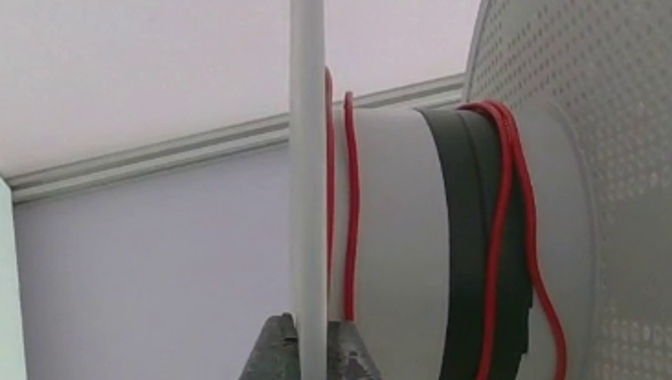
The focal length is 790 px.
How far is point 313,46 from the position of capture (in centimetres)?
11.4

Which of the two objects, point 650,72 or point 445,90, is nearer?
point 650,72

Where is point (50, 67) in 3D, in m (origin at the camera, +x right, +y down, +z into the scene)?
(-0.296, -0.126, 0.821)

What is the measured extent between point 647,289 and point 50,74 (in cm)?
78.5

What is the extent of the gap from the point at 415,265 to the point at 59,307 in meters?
0.831

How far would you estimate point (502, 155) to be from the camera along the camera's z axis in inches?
7.38

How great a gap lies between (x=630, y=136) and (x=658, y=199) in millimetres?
16

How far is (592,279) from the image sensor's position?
0.169m

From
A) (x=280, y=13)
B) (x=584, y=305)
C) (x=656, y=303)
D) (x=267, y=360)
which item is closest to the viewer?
(x=267, y=360)

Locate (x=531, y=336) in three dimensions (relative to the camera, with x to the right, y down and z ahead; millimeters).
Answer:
(44, 33, 176)

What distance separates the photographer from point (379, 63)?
3.160ft

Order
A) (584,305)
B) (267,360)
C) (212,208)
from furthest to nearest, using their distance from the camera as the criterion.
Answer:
(212,208) > (584,305) > (267,360)

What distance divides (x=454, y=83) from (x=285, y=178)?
9.60 inches

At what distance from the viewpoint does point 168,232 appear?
3.191ft

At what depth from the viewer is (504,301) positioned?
0.580 ft

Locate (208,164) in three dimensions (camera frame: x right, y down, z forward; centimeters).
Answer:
(-16.4, -3.2, 101.5)

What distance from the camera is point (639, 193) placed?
5.92 inches

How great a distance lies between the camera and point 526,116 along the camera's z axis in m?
0.196

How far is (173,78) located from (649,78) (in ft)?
2.574

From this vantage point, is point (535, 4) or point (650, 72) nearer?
point (650, 72)

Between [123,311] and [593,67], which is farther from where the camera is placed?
[123,311]

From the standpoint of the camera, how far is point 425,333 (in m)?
0.177

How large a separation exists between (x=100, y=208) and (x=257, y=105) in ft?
0.779
